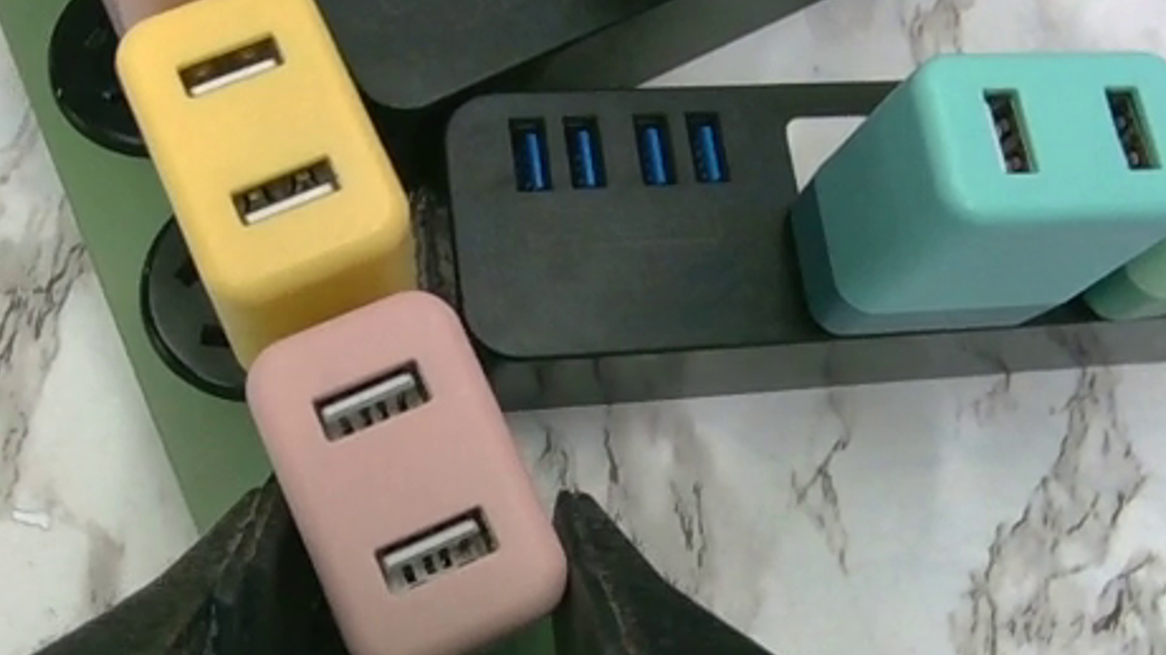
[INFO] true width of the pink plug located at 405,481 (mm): 25
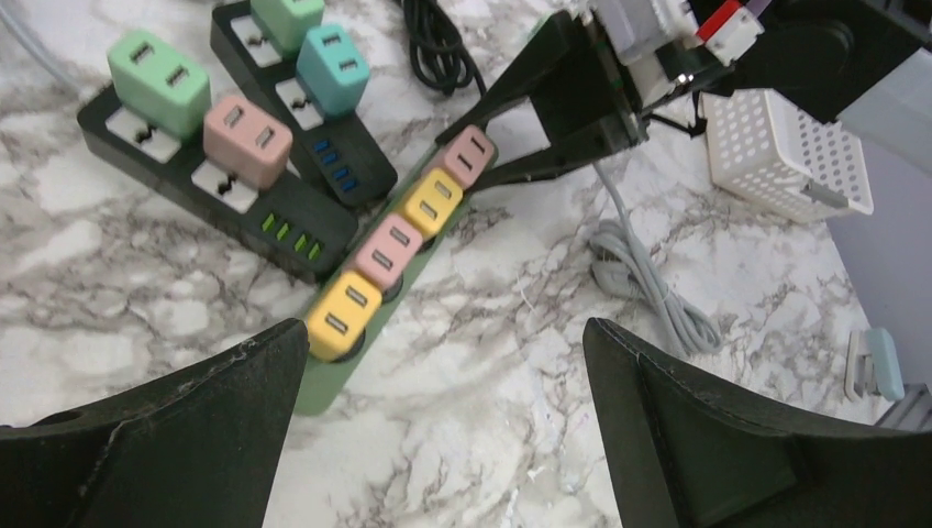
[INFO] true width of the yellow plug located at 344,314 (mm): 29
